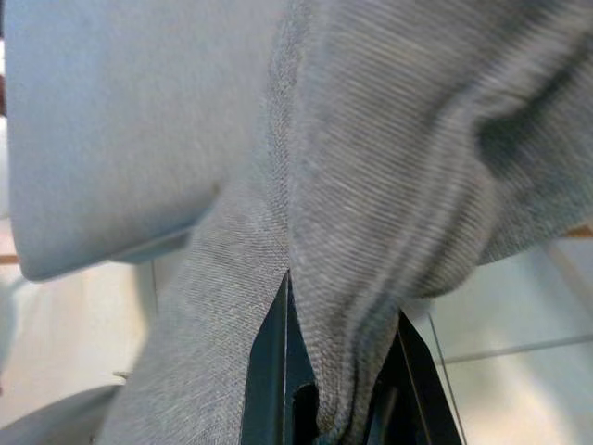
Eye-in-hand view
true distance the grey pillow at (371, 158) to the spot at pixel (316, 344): 3.4 centimeters
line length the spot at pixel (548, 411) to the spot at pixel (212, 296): 70.0 centimeters
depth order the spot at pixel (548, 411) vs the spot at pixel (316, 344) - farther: the spot at pixel (548, 411)
